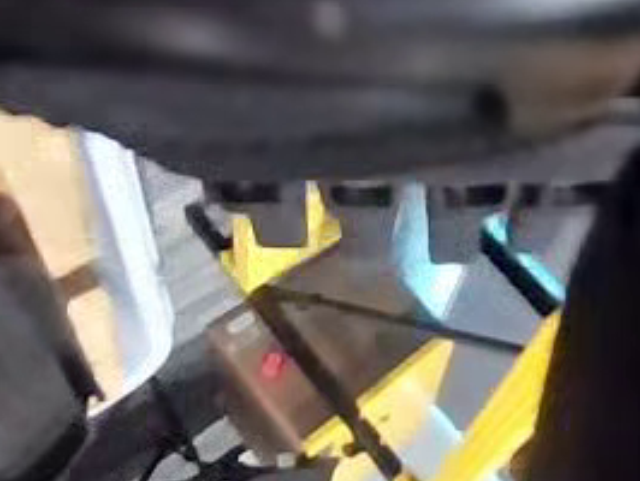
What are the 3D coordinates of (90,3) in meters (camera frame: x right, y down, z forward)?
(-0.015, -0.015, 0.052)

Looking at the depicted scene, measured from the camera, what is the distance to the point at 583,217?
0.309 feet

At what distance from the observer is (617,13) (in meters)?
0.046

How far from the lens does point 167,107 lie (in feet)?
0.201

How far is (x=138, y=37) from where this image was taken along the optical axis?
0.053m

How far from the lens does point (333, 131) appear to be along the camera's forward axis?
6.1cm

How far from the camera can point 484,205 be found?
0.101 m

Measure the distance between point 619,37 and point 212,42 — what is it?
0.027m

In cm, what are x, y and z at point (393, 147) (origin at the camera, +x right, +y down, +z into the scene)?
(0.7, -0.8, 6.4)

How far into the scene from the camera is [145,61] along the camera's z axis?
55mm

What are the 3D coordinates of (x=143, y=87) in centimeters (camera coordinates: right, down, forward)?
(-1.3, -1.1, 5.8)

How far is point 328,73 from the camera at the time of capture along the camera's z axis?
2.08 inches

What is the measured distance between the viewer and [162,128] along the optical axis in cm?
6.5
